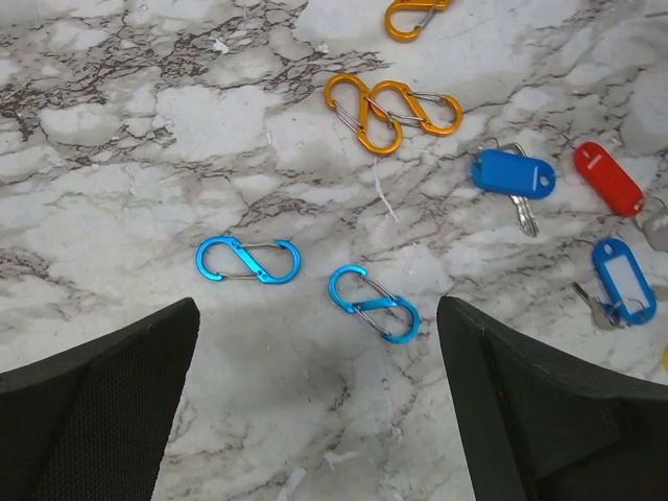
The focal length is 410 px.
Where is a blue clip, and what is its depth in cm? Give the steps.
Location: (390, 302)
Opposite edges: (333, 274), (416, 335)
Apparent span = √((416 - 333)² + (335 - 274)²) = 103 px
Real span ≈ 5.2 cm
Depth = focal length · real span / apparent span = 410 · 5.2 / 103 = 20.7 cm
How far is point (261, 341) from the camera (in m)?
0.206
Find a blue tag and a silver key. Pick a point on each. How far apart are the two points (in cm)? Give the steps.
Blue tag: at (504, 172), depth ≈ 21.7 cm
Silver key: at (601, 318), depth ≈ 21.9 cm
Gap across the image ≈ 9.5 cm
Depth gap = 21.9 - 21.7 = 0.2 cm
Total distance = √(gap across the image² + depth gap²) = √(9.5² + 0.2²) = 9.5 cm
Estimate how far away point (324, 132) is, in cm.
21.9
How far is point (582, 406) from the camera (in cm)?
6.3
